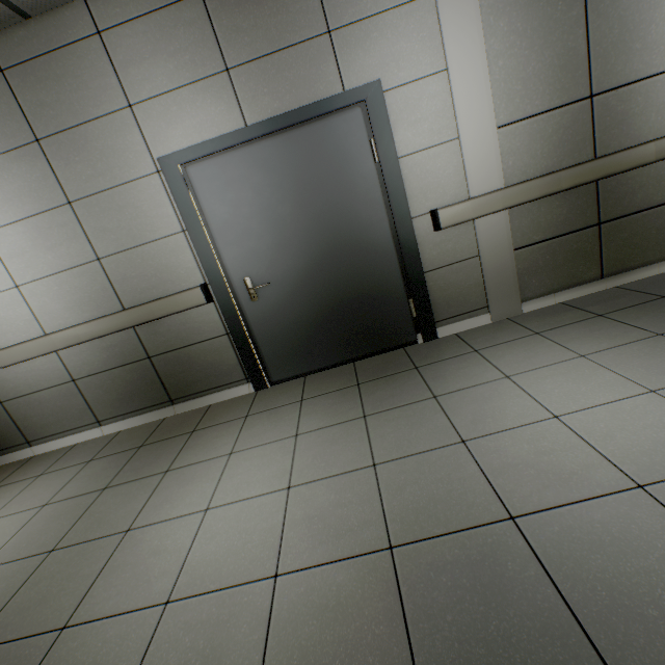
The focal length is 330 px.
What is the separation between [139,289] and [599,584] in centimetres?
347

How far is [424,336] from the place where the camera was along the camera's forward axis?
125 inches

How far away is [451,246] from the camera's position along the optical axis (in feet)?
9.70

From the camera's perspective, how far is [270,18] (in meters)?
2.45

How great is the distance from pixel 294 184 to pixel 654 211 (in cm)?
312

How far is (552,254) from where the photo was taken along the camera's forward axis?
9.82 ft

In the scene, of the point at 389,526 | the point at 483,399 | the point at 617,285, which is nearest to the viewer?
the point at 389,526

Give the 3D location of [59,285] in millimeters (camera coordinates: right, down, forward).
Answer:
(-2466, -427, 3006)

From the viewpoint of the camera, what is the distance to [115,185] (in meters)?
2.77

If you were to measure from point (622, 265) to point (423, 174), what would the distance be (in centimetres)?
204

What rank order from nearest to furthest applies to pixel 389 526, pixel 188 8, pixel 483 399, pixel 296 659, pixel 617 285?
pixel 296 659 < pixel 389 526 < pixel 483 399 < pixel 188 8 < pixel 617 285

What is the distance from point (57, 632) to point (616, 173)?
15.1ft

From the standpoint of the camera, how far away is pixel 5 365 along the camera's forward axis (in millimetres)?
3176

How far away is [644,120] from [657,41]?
0.53m

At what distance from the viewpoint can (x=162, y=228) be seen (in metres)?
2.87

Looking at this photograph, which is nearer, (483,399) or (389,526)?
(389,526)

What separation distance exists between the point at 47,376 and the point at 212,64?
3.20 meters

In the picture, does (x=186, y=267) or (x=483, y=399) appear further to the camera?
(x=186, y=267)

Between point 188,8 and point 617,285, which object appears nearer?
point 188,8

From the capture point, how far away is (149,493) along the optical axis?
225 centimetres

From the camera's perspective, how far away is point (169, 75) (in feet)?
8.34

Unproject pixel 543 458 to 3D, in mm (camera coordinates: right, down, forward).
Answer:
(984, 587, 1547)

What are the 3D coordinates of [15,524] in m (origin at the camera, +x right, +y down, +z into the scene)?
(-2.28, 1.38, 2.39)
